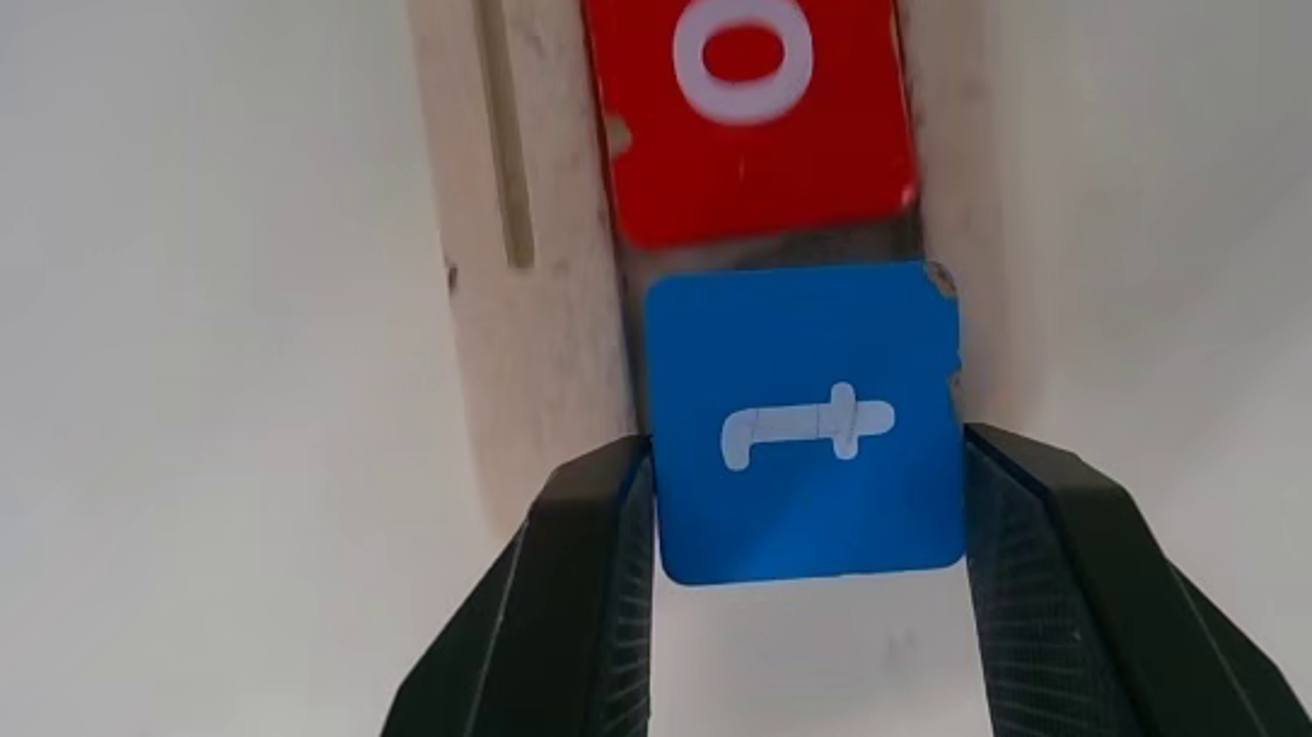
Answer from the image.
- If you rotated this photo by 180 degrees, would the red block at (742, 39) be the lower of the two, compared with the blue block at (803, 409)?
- Yes.
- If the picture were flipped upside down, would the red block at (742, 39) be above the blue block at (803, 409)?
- No.
